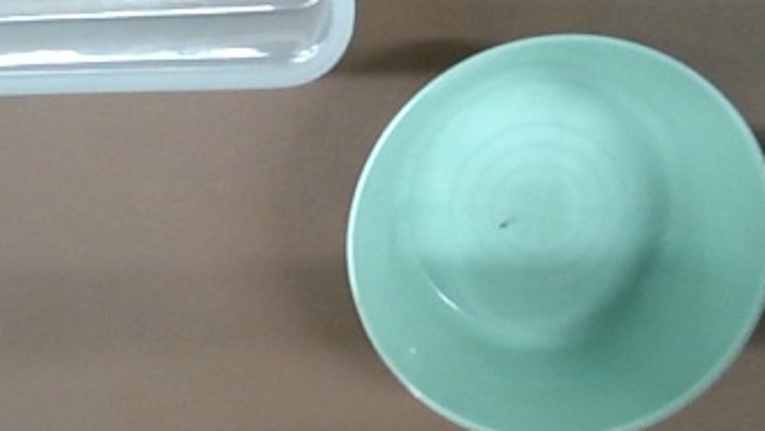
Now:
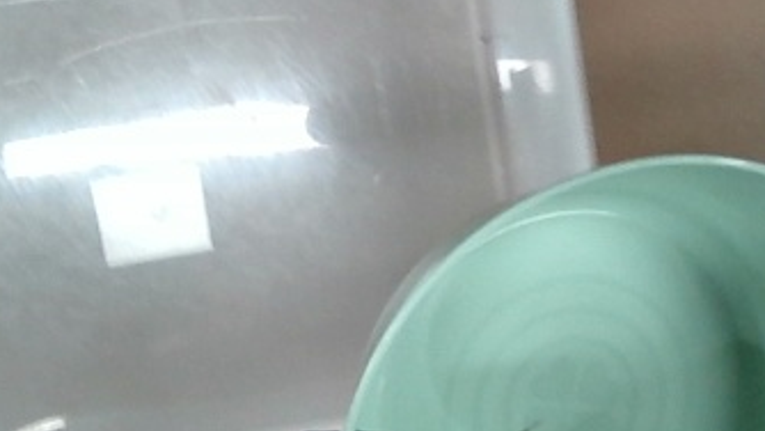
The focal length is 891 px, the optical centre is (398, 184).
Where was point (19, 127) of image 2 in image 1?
out of view
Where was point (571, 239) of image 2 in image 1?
moved
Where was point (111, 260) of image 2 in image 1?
out of view
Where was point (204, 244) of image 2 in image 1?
out of view
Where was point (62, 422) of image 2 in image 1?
out of view
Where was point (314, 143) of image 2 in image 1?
out of view
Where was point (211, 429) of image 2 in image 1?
out of view
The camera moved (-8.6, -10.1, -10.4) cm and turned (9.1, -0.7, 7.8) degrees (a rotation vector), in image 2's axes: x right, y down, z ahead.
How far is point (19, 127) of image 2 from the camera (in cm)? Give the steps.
In image 1: out of view, so can't triangulate
Depth ≈ 36.7 cm
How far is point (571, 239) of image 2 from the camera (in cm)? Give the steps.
In image 1: it moved, so can't triangulate
Depth ≈ 20.5 cm
